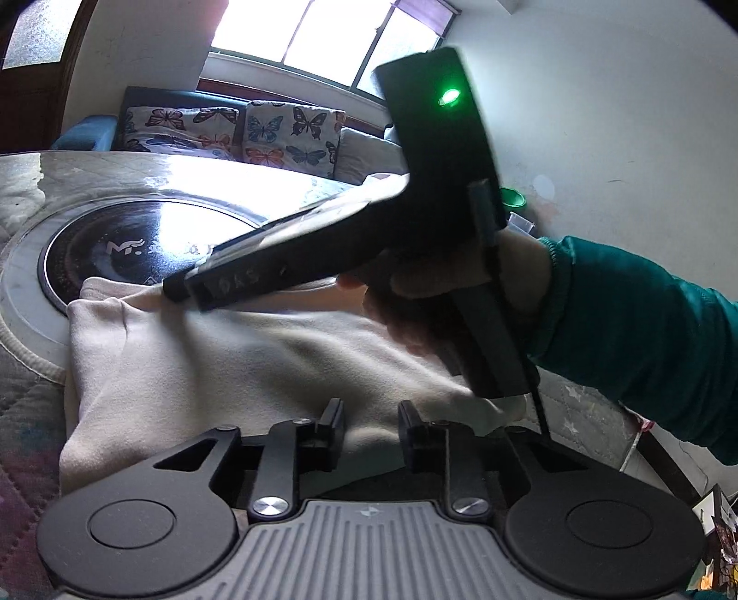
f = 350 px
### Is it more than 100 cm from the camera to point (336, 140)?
yes

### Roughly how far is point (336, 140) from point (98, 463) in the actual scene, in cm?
213.5 cm

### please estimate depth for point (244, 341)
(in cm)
17.1 cm

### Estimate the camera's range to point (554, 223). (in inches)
80.5 in

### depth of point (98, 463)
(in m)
0.078 m

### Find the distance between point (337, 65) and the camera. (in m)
2.307 m

